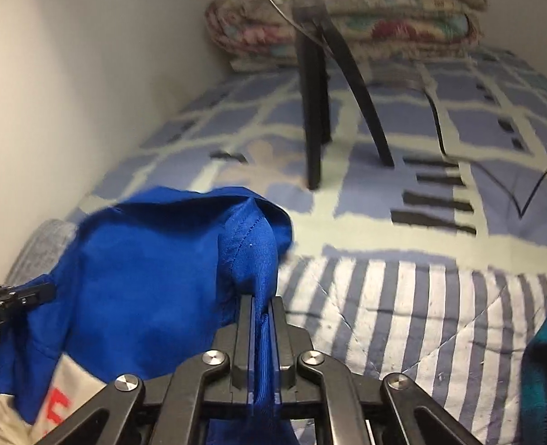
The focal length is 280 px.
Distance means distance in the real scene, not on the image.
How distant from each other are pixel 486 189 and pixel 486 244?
81 mm

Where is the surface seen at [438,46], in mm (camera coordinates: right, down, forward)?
(420, -432, 497)

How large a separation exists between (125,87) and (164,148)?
0.208 meters

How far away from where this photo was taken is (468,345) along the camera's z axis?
129 millimetres

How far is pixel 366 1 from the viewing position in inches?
19.10

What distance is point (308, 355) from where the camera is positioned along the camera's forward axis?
7.8 centimetres

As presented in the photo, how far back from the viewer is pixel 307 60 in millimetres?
234

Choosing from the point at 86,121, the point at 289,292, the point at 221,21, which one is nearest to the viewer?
the point at 289,292

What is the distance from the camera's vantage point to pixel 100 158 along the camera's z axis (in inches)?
18.73

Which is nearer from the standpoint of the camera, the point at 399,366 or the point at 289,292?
the point at 399,366

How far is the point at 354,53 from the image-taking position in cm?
59.4

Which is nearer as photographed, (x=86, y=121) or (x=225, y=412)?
(x=225, y=412)

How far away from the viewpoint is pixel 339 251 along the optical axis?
0.214 m

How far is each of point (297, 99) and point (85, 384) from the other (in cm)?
50.2

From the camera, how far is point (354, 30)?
1.800 ft

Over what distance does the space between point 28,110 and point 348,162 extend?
0.551m

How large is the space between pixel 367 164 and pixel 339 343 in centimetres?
20.4

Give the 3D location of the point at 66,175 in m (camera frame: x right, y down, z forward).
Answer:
(-0.391, -0.091, 0.419)

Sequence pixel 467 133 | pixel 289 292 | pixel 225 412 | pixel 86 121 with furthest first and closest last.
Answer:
1. pixel 86 121
2. pixel 467 133
3. pixel 289 292
4. pixel 225 412

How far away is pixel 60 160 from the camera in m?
0.404

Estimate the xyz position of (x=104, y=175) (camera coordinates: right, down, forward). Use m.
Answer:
(-0.341, -0.097, 0.485)

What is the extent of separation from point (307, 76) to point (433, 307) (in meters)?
0.225

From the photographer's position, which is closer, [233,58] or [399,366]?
[399,366]
